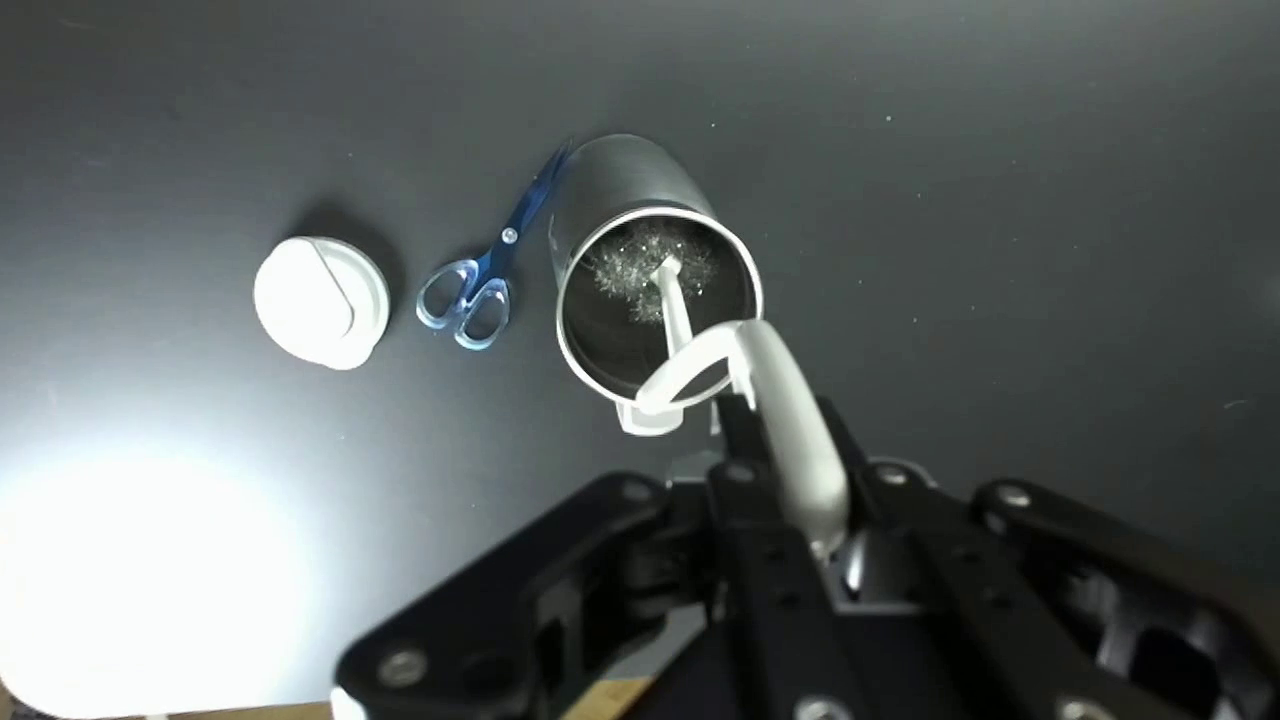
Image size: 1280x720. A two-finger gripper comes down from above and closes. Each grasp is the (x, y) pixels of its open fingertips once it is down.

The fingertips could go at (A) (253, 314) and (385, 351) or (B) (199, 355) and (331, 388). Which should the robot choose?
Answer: A

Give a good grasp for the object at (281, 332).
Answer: [[252, 306], [356, 235]]

